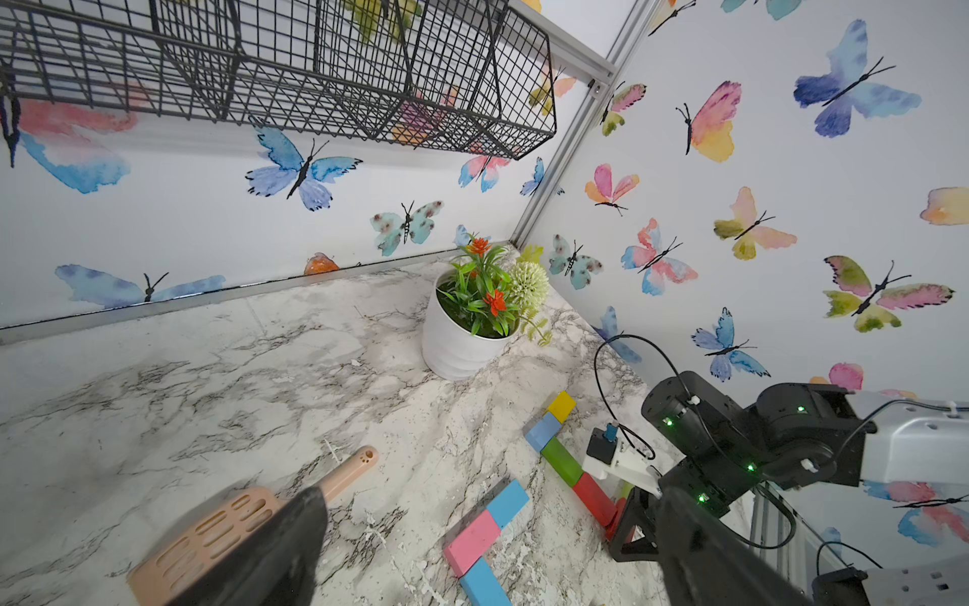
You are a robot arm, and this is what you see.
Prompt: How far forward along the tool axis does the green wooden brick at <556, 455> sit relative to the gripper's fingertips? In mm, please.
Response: 279 mm.

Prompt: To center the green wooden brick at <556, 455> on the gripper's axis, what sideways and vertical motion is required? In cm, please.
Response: Move 9.6 cm right and 30.3 cm down.

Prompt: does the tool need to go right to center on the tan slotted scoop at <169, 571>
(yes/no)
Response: No.

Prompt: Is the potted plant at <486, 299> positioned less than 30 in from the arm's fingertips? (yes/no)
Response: Yes.

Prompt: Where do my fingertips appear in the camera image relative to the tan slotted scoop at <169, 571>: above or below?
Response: The fingertips appear above the tan slotted scoop at <169, 571> in the camera image.

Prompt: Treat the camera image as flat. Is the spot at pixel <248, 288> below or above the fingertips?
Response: The spot at pixel <248, 288> appears above the fingertips in the camera image.

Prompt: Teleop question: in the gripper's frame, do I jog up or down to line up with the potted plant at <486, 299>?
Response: Move down.

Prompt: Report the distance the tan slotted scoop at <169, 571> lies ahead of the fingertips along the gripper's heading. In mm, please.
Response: That'd be 80 mm.

